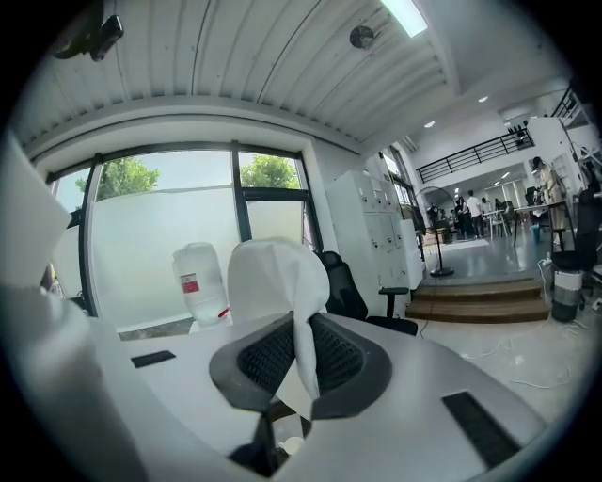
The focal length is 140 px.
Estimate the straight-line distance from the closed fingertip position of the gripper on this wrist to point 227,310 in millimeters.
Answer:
938

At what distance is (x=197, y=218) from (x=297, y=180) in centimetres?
138.0

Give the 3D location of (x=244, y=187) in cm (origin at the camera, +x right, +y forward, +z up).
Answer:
(-62.6, 142.5, 57.7)

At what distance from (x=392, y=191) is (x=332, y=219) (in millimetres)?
1095

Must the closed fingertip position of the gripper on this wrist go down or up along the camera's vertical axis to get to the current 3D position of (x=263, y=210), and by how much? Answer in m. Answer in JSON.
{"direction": "up", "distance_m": 0.412}

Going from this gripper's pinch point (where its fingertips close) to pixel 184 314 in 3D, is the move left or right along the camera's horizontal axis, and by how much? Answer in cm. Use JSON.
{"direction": "left", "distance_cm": 106.9}

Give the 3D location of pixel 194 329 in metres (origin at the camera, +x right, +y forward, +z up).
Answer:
(-0.622, 0.627, -0.512)

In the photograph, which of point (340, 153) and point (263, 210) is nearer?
point (263, 210)

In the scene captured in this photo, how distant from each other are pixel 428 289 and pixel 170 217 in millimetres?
3318

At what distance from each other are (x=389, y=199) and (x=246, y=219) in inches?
69.77

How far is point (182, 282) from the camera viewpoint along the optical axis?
654mm

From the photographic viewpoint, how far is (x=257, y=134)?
1418 millimetres

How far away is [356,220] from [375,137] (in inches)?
76.03

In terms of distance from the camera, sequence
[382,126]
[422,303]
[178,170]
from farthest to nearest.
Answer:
[382,126] → [422,303] → [178,170]

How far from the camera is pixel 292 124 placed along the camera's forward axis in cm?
150.3

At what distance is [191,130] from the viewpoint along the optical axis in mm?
1033

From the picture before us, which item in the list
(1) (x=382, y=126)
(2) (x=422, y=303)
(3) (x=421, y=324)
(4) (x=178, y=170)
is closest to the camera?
(4) (x=178, y=170)

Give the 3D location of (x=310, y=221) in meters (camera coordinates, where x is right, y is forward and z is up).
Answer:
(0.116, 1.873, 0.259)

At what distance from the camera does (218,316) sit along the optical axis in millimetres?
720

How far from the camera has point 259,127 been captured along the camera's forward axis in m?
1.327

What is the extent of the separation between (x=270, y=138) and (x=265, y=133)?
0.386ft

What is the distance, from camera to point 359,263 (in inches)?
54.65

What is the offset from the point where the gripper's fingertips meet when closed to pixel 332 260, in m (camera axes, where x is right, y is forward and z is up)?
(0.285, 1.176, -0.122)

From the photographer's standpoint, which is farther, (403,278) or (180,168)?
(403,278)

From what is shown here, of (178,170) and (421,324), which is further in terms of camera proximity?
(421,324)

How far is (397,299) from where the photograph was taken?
1.494 m

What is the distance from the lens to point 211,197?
1.290m
